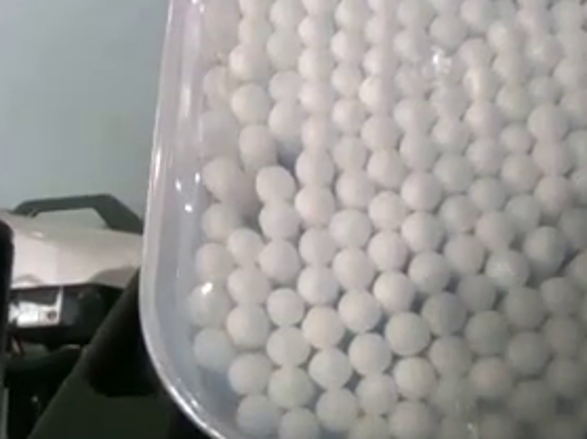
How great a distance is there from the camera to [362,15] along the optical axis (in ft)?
0.30

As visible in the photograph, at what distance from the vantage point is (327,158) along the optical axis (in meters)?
0.09

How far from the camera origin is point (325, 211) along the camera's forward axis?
8.6 centimetres

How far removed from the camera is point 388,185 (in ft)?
0.28

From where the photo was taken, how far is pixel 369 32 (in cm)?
9.2

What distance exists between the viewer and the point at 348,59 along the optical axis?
0.09 metres
